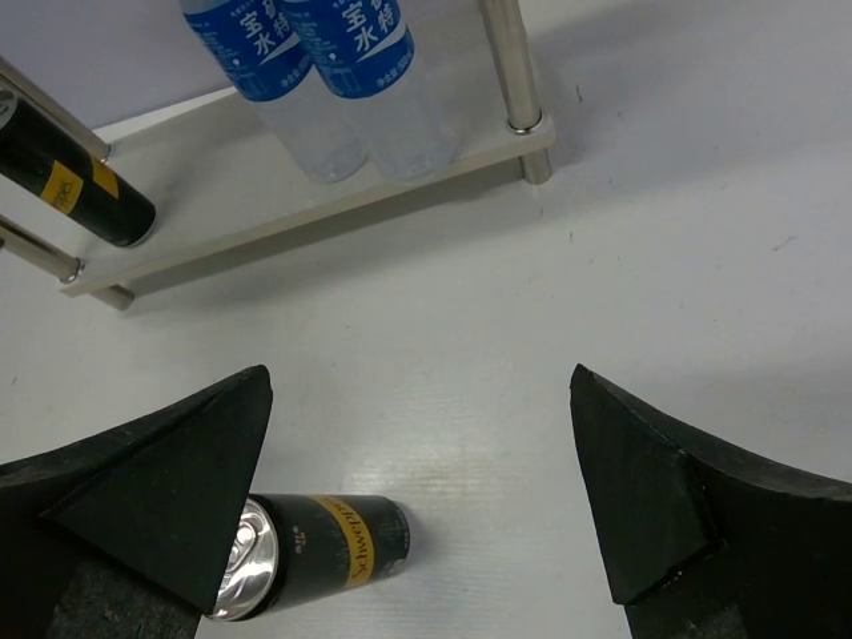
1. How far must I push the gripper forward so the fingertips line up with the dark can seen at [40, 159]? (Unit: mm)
About 270 millimeters along the axis.
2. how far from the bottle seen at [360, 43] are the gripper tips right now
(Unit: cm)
I'd put it at 24.2 centimeters.
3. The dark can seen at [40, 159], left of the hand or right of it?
I'm going with left.
